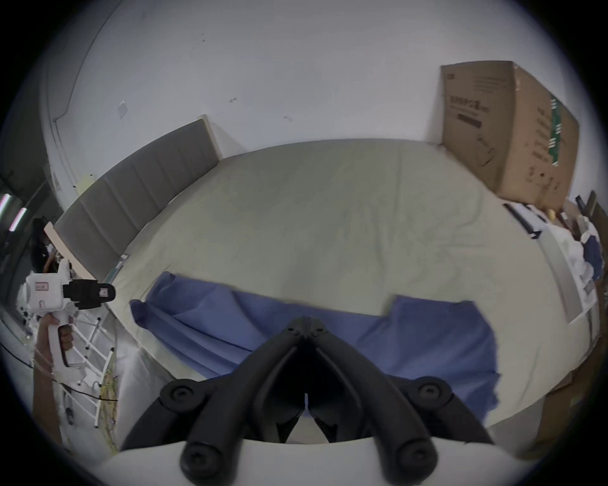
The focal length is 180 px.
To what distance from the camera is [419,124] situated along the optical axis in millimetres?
733

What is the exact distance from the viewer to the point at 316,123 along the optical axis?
35.36 inches

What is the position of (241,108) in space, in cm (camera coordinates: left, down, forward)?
(39.6, -86.2, 89.3)

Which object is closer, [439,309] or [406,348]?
[406,348]

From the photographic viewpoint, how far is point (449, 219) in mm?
332

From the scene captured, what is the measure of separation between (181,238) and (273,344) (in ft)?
1.810

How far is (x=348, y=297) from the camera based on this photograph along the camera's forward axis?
26.5cm

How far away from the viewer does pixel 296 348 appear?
78mm

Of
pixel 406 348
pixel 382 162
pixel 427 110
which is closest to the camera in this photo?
pixel 406 348

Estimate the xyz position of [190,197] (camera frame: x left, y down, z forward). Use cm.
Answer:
(53.3, -21.5, 72.2)

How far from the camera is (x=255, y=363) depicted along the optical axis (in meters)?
0.061

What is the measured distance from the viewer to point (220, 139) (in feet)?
3.524

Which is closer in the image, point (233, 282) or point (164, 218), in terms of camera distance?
point (233, 282)

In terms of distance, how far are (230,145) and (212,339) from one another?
127.6 cm

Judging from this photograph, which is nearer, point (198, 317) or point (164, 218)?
point (198, 317)

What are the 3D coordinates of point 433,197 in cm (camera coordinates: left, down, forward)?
(-34.9, -12.3, 39.6)

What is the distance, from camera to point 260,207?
19.66 inches

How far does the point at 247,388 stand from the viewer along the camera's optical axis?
0.046 metres

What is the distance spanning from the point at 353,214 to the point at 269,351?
1.232 ft

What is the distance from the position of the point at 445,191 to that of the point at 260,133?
107.7 centimetres

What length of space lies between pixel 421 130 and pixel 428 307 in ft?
3.398

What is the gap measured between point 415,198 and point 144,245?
0.938 m

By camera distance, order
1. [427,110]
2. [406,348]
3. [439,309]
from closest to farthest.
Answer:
[406,348] < [439,309] < [427,110]
